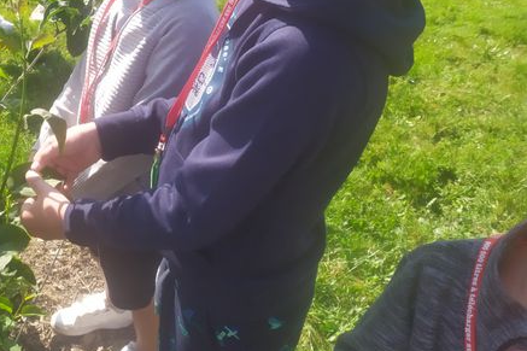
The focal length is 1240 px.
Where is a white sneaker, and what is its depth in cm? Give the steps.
Position in the image: (89, 316)
Endpoints: (51, 320), (130, 313)
Size in pixels = sqrt((130 - 51)^2 + (320 - 313)^2) = 79 px
True size ≈ 13.8 cm
Distance from the camera = focal length * true size / size in pixels = 1240 * 13.8 / 79 = 216.6 cm
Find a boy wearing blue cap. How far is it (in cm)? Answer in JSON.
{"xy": [264, 109], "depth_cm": 130.7}
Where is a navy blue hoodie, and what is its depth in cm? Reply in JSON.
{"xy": [268, 129], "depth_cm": 130.6}
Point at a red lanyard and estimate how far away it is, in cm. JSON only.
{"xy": [211, 45], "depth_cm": 148.6}
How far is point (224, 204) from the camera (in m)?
1.335
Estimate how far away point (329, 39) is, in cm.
130.5
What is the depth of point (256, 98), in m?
1.311
